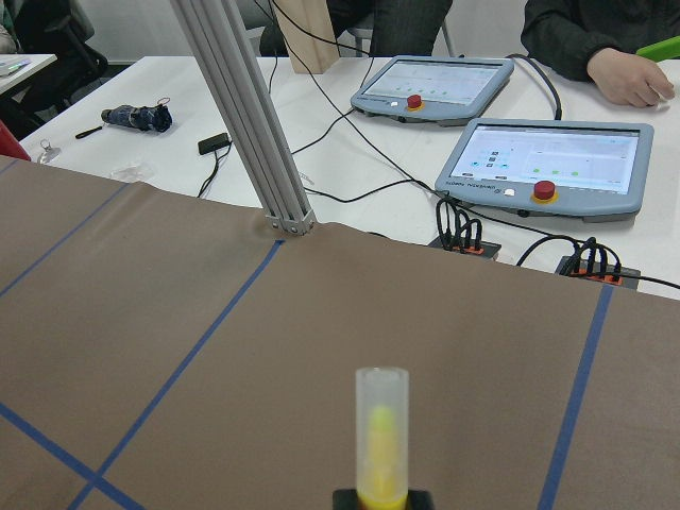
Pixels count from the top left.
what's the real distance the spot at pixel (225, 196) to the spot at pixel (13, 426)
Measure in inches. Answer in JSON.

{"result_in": 21.5}

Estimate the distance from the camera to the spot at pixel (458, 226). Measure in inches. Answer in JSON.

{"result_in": 27.2}

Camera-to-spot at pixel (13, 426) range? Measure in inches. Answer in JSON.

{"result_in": 22.5}

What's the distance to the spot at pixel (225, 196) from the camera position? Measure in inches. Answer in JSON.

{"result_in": 38.9}

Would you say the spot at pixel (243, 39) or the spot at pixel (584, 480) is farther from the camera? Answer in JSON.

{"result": "spot at pixel (243, 39)"}

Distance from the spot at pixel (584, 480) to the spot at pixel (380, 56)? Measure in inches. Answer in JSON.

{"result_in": 46.9}

